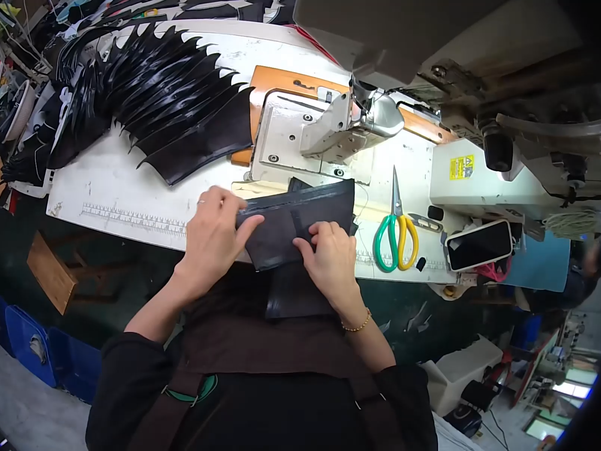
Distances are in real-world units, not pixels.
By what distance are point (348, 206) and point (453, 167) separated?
0.229m

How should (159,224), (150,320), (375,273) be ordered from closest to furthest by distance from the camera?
(150,320) < (159,224) < (375,273)

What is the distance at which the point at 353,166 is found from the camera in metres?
0.386

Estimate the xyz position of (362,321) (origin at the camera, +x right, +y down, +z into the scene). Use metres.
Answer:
(0.092, 0.137, 0.305)

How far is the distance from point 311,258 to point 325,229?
46mm

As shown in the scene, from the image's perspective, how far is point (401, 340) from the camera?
1285 millimetres

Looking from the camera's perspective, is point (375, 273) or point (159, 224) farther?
point (375, 273)

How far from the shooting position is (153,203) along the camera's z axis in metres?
0.326

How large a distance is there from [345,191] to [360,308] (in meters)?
0.190

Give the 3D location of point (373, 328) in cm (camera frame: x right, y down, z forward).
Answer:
(11.6, 16.0, 32.3)

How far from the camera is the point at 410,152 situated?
1.360 ft

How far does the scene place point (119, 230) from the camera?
30.5 centimetres

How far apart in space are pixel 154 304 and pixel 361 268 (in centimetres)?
33.8

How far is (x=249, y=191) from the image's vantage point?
36.3 cm

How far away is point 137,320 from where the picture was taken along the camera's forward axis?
247 mm

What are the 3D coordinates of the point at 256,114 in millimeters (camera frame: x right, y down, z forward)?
(-71, -188, 356)

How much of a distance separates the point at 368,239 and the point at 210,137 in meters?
0.320

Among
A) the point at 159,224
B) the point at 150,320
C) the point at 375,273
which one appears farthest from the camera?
the point at 375,273

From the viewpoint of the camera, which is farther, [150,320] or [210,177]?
[210,177]

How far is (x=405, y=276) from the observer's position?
41.8 cm

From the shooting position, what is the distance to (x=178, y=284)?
248mm

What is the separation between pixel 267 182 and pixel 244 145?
2.83 inches
